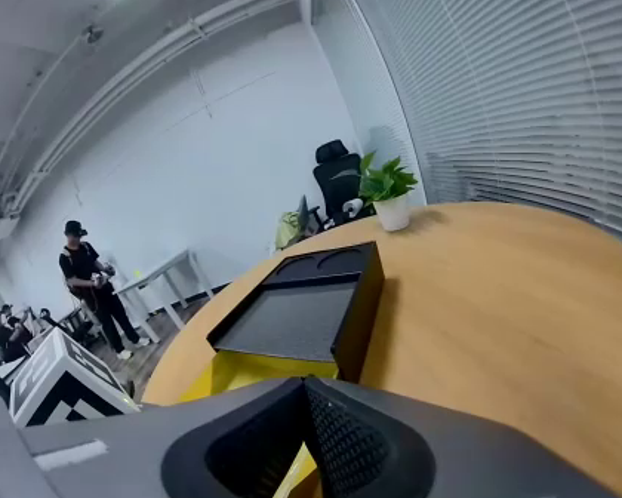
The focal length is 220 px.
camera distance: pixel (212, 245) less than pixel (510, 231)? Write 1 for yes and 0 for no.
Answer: 0
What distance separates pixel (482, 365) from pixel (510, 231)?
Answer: About 35.4 cm apart.
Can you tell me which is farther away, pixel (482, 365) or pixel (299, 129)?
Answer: Pixel (299, 129) is deeper.
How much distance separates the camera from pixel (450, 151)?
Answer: Depth: 80.0 cm.
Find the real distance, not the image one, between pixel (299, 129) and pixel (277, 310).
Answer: Close to 237.0 cm.
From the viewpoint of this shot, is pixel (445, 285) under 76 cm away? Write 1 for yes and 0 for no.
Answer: 1
